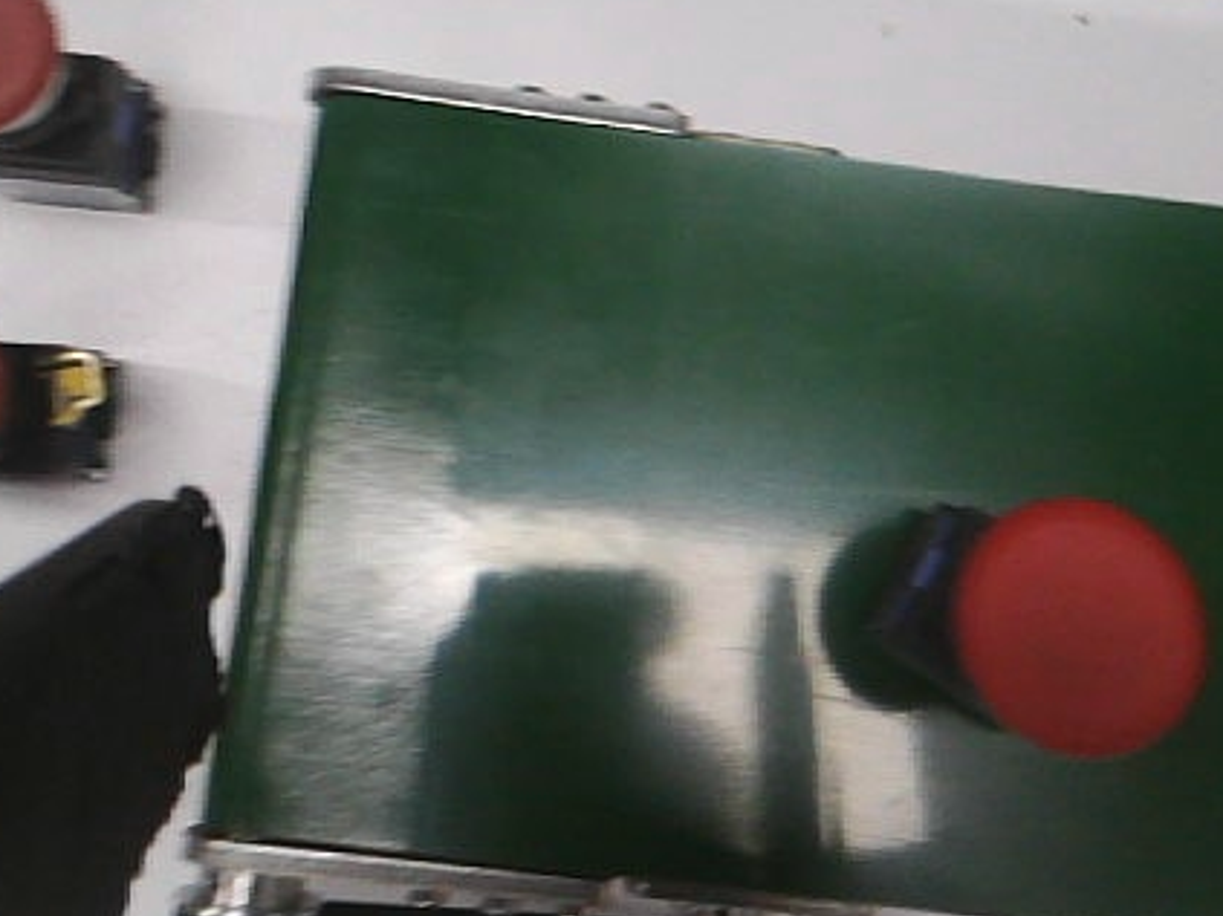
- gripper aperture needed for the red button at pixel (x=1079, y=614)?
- Around 3.8 cm, I'd say.
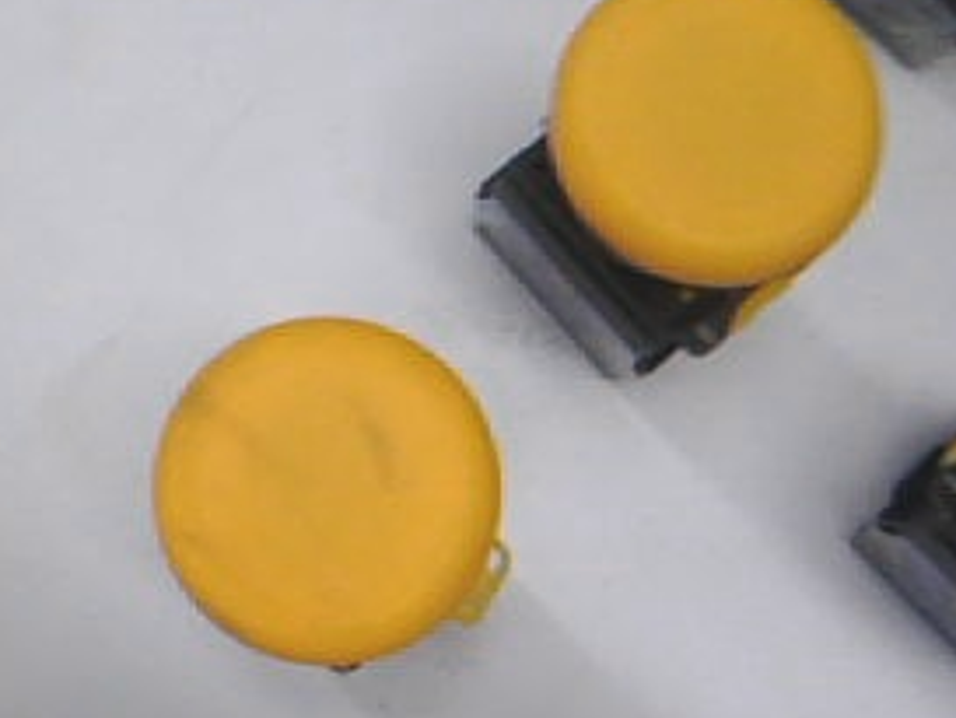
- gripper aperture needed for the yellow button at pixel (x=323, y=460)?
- Around 3.7 cm, I'd say.
